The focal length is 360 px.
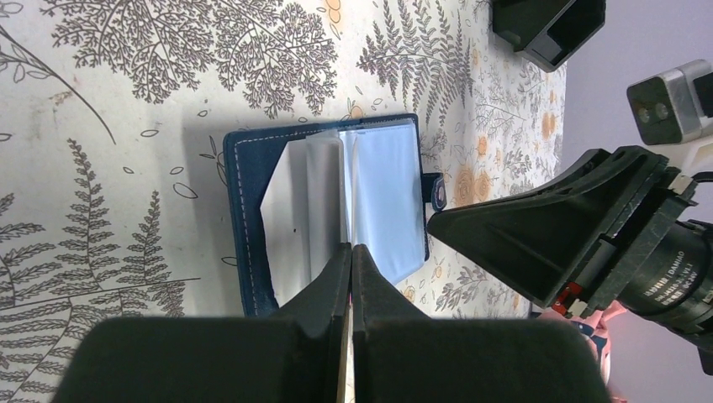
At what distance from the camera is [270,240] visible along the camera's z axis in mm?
156

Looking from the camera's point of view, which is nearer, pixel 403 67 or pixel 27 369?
pixel 27 369

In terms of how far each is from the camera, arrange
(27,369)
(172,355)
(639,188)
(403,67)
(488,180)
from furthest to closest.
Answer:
(488,180)
(403,67)
(639,188)
(27,369)
(172,355)

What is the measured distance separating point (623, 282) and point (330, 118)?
176 mm

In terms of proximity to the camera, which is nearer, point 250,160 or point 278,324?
point 278,324

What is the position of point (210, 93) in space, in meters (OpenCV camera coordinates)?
(-0.057, -0.043, 0.139)

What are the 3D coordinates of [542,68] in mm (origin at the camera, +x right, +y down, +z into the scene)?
(203, -151, 394)

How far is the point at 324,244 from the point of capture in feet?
0.570

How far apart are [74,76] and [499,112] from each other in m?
0.358

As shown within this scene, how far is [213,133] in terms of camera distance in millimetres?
142

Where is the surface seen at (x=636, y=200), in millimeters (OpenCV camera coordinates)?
(146, -3, 189)

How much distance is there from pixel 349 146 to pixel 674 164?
18.5 centimetres

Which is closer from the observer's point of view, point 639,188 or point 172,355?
point 172,355

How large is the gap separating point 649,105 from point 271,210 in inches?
9.11

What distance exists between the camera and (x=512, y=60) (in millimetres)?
397

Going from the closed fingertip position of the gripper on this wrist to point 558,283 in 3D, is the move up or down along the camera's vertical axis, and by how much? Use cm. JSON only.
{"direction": "down", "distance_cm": 2.5}

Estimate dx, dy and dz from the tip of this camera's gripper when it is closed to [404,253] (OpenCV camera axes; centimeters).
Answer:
(3.1, 1.1, 7.4)

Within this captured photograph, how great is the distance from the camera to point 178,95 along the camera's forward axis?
0.130 metres

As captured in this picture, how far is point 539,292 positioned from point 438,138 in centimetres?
13.2

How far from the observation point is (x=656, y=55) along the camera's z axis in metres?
0.563

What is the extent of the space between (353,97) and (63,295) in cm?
15.5

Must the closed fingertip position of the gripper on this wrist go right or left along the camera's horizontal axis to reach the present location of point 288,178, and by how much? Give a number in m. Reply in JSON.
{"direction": "left", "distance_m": 0.029}

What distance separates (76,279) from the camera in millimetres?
110

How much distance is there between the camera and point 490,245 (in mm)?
219

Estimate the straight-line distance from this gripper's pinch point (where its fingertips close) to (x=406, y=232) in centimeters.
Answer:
8.1

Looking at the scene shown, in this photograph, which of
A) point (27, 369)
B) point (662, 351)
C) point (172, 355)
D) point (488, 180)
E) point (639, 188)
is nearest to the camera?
point (172, 355)

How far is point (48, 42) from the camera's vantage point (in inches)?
4.04
